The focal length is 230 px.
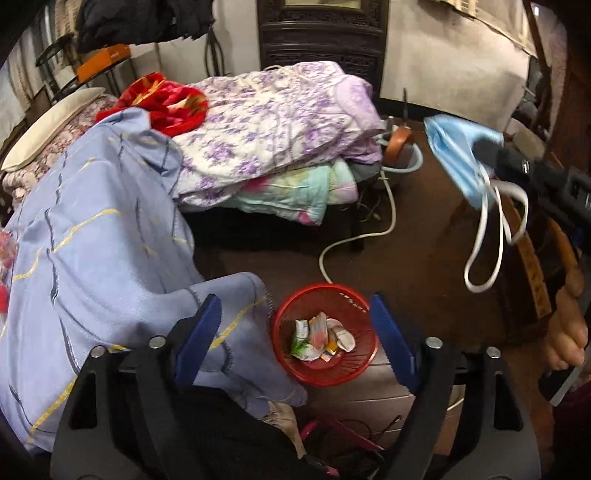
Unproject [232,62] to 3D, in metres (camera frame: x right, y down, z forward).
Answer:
(-0.381, -1.049, 1.034)

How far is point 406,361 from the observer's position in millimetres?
67

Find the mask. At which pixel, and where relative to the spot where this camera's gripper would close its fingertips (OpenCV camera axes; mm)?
[456,155], offset (108, -89, -13)

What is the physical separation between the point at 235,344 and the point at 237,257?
0.543 meters

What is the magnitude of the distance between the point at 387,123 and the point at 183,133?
738 millimetres

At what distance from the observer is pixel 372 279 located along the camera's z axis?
65.5 centimetres

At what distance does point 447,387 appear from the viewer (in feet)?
0.154

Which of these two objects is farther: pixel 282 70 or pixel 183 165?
pixel 282 70

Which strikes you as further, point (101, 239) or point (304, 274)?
point (304, 274)

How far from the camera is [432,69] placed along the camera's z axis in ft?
3.042

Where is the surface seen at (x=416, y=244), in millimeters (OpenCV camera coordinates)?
(422, 27, 721)

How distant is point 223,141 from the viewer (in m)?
0.466

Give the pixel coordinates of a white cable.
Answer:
(357,237)

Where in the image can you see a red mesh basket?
[360,364]

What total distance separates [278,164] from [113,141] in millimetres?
351

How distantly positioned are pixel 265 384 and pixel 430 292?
1.974 ft

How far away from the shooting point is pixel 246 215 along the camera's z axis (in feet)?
2.606

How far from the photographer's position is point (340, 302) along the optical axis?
500 mm

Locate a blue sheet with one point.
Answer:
(92,236)

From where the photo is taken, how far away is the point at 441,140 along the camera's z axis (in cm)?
12.6

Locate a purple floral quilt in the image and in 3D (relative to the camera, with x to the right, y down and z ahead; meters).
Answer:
[266, 122], at (-0.066, -0.254, 0.459)

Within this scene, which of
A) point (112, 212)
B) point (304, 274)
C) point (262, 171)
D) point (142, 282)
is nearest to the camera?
point (142, 282)
